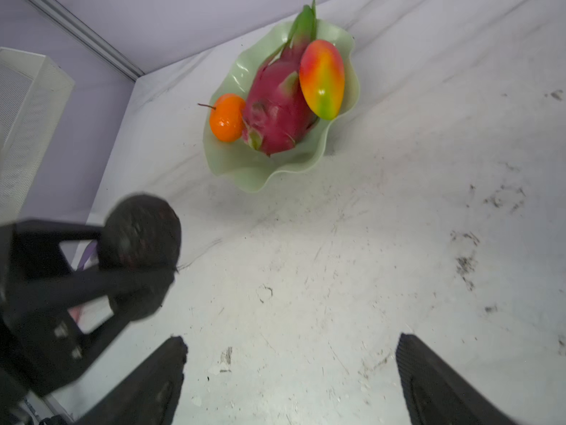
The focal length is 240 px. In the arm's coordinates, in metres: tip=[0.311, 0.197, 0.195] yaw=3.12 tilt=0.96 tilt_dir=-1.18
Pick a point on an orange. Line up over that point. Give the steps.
Orange: at (226, 122)
Spot straight below the gripper: (375, 326)
Gap right in the image ≈ -0.144 m
Gap up in the image ≈ 0.231 m
Image right, in the arm's axes = (cos(yaw), sin(yaw)) = (cos(3.12), sin(3.12)) = (-1.000, 0.022)
Image up, in the arm's axes = (-sin(yaw), cos(yaw)) = (-0.022, -1.000)
Move = gap right × image right + gap up × image up = -0.144 × (-1.000, 0.022) + 0.231 × (-0.022, -1.000) = (0.139, -0.234) m
Goal = tip + move = (0.311, 0.197) + (0.139, -0.234) = (0.450, -0.037) m
Length of the move = √(0.139² + (-0.234)²) = 0.272 m
Already lined up (within 0.02 m)? 0.272 ≥ 0.02, so no
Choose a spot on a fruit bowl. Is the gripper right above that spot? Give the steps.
Fruit bowl: at (233, 160)
Spot straight below the gripper: (375, 326)
Gap right in the image ≈ -0.159 m
Gap up in the image ≈ 0.203 m
Image right, in the arm's axes = (cos(yaw), sin(yaw)) = (cos(3.12), sin(3.12)) = (-1.000, 0.022)
Image up, in the arm's axes = (-sin(yaw), cos(yaw)) = (-0.022, -1.000)
Move = gap right × image right + gap up × image up = -0.159 × (-1.000, 0.022) + 0.203 × (-0.022, -1.000) = (0.155, -0.206) m
Goal = tip + move = (0.311, 0.197) + (0.155, -0.206) = (0.466, -0.009) m
Length of the move = √(0.155² + (-0.206)²) = 0.258 m
Lined up (within 0.02 m)? 0.258 ≥ 0.02, so no
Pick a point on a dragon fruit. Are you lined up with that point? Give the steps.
Dragon fruit: at (279, 118)
Spot straight below the gripper: (375, 326)
Gap right in the image ≈ -0.063 m
Gap up in the image ≈ 0.206 m
Image right, in the arm's axes = (cos(yaw), sin(yaw)) = (cos(3.12), sin(3.12)) = (-1.000, 0.022)
Image up, in the arm's axes = (-sin(yaw), cos(yaw)) = (-0.022, -1.000)
Move = gap right × image right + gap up × image up = -0.063 × (-1.000, 0.022) + 0.206 × (-0.022, -1.000) = (0.058, -0.207) m
Goal = tip + move = (0.311, 0.197) + (0.058, -0.207) = (0.369, -0.010) m
Length of the move = √(0.058² + (-0.207)²) = 0.215 m
Lined up (within 0.02 m)? 0.215 ≥ 0.02, so no
